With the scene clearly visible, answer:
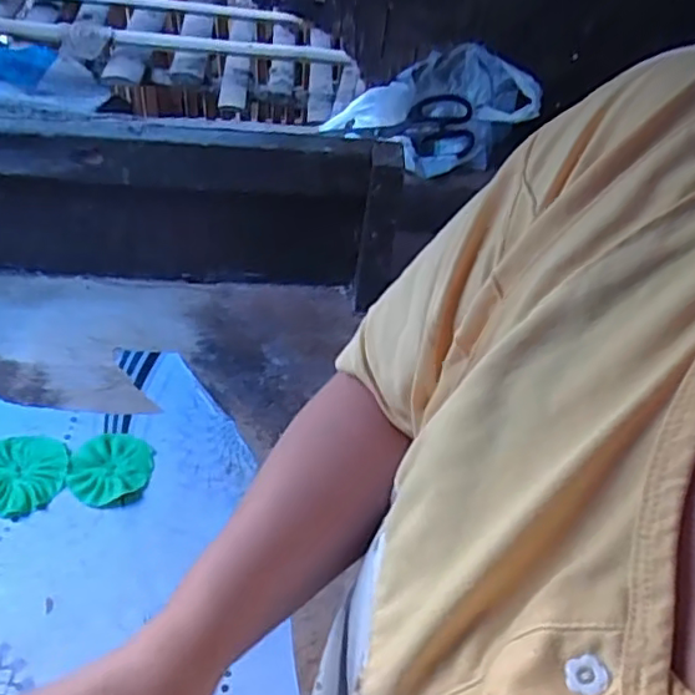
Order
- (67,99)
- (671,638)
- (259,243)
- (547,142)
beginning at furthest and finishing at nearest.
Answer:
1. (67,99)
2. (259,243)
3. (547,142)
4. (671,638)

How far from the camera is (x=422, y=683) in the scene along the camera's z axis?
26.4 centimetres

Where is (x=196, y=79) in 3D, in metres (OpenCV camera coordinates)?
(-0.178, -0.316, 0.838)

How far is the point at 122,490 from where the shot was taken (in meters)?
0.59

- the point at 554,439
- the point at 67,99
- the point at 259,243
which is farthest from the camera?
the point at 67,99

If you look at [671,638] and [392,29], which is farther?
[392,29]

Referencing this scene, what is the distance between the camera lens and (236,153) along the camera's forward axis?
62.9 centimetres

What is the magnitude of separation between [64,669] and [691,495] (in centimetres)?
45.7

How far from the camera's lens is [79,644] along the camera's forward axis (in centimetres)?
51.4

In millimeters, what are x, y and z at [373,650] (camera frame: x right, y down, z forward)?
(10, 121, 285)

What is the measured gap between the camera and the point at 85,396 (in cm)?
66.0

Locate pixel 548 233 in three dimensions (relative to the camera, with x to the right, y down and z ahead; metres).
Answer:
(0.075, -0.043, 0.267)

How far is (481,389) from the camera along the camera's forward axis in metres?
0.28

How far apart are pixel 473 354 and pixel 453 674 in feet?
0.41

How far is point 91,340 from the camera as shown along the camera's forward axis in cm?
70.4

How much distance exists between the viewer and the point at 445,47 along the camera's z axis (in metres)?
0.74

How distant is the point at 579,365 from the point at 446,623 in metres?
0.10

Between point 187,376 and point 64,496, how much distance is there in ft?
0.51

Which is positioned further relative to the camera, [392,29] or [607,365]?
[392,29]

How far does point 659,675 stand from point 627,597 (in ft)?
0.07

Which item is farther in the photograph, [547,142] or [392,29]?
[392,29]

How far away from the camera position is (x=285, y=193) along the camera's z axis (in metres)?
0.67

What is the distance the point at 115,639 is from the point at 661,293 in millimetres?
461
